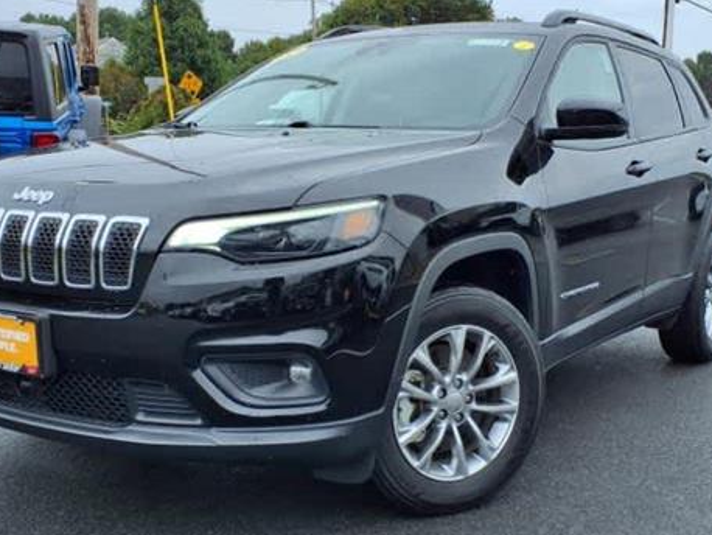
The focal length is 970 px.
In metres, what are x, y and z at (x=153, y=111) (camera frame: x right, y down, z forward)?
(-4.12, -3.17, 19.80)

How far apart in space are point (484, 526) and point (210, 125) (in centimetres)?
221

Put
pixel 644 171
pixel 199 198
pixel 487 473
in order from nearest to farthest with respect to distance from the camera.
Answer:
1. pixel 199 198
2. pixel 487 473
3. pixel 644 171

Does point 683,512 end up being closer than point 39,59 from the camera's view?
Yes

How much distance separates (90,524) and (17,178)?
48.1 inches

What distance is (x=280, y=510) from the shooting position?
3495mm

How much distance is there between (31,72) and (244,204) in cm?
558

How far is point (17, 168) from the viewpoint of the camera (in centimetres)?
339

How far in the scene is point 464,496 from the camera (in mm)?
3436

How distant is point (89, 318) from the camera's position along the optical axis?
2.93 m

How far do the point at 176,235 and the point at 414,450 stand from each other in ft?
3.80

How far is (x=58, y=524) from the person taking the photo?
3377 millimetres

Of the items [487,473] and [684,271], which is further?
[684,271]

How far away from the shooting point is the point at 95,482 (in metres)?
3.76

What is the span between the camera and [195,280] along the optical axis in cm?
286

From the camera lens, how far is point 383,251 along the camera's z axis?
9.94ft

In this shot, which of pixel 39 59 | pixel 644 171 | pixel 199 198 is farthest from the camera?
pixel 39 59

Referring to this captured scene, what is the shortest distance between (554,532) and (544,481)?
0.50 meters

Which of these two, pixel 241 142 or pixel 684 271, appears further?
pixel 684 271

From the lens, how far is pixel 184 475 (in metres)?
3.85

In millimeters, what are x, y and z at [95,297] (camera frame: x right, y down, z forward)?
(-791, 92, 2949)

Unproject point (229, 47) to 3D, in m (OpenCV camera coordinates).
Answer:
(-10.28, -17.85, 79.21)

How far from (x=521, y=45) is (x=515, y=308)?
1.23 m
